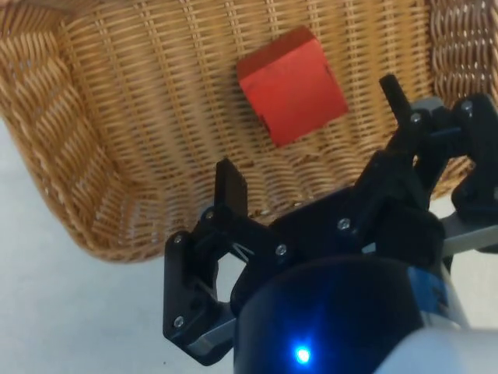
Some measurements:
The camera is 333 mm above the tabletop.
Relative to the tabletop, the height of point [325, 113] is 59 mm.
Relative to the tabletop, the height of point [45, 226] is 0 mm.
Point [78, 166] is 37 mm above the tabletop.
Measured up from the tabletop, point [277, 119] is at 58 mm.
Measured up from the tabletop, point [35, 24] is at 27 mm.
